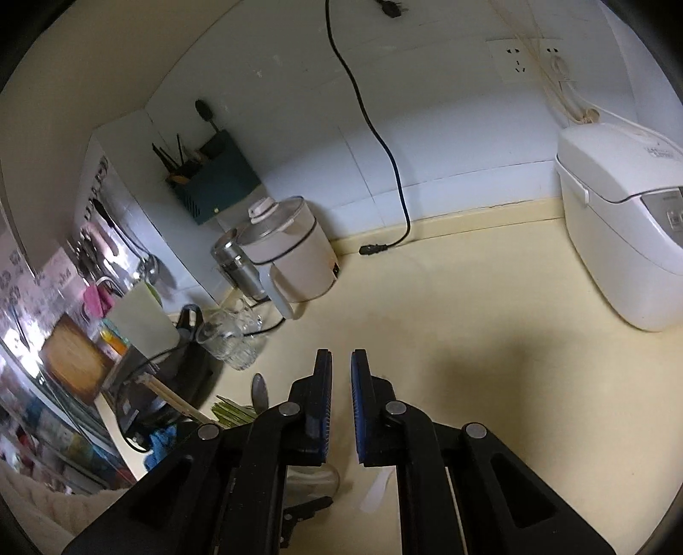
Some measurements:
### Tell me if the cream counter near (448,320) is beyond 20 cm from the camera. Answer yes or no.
yes

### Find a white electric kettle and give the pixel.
(290,256)

